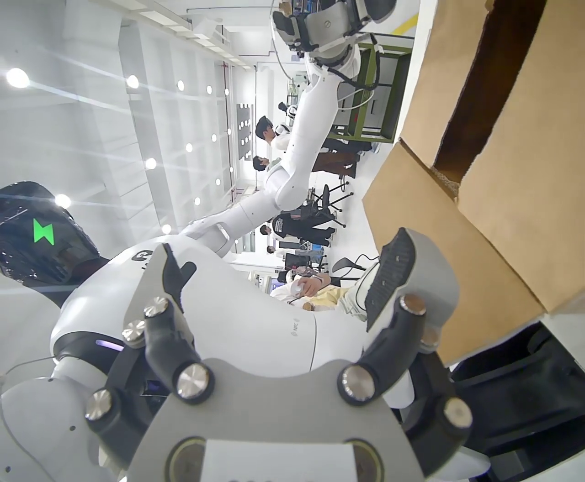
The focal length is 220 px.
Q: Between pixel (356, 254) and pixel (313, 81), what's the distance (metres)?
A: About 2.706 m.
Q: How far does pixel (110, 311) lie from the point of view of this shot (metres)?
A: About 0.307 m.
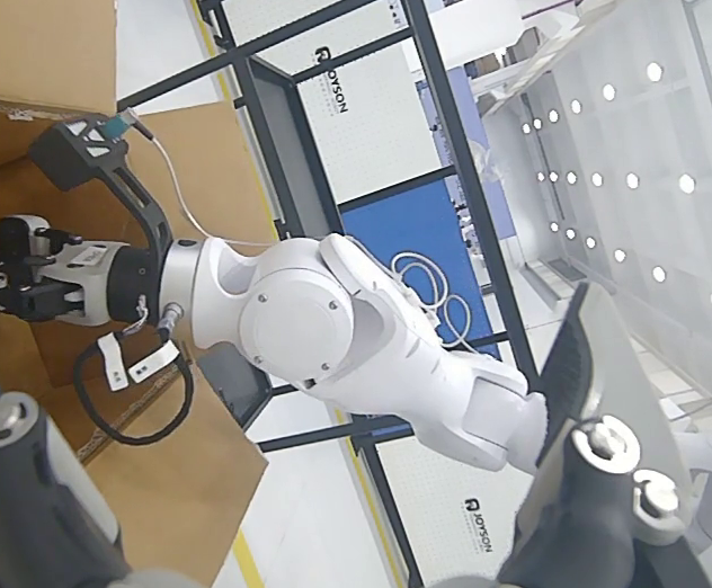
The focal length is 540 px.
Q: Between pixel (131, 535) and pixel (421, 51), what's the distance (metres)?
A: About 0.913 m.
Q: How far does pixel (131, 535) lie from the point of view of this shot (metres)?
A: About 0.329 m.
